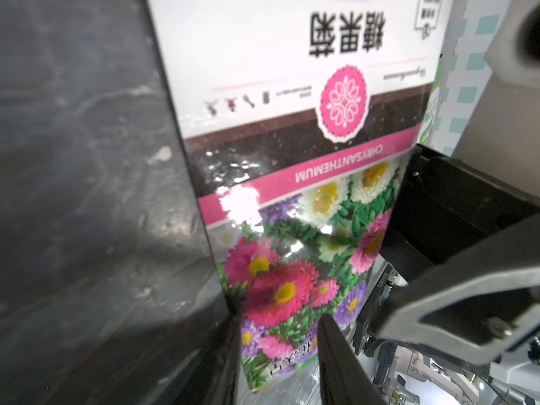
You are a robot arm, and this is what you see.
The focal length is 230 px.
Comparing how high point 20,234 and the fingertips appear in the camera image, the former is higher.
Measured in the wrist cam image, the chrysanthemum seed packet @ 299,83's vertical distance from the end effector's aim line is 8.6 cm up.
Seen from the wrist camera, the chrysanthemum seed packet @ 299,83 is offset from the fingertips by 0.7 cm right.
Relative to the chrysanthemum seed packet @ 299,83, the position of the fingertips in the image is lower.
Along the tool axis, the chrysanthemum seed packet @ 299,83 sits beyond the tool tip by 1.1 cm.
